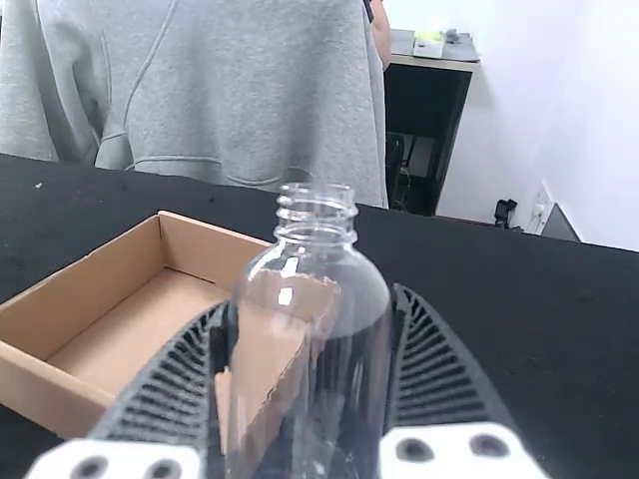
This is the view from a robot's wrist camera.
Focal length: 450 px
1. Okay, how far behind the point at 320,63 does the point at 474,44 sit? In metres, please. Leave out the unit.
0.559
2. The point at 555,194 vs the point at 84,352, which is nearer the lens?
point at 84,352
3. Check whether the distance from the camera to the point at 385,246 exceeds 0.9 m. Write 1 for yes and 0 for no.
0
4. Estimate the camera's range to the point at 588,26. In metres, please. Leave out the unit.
0.861
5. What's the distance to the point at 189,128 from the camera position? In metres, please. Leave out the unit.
0.494
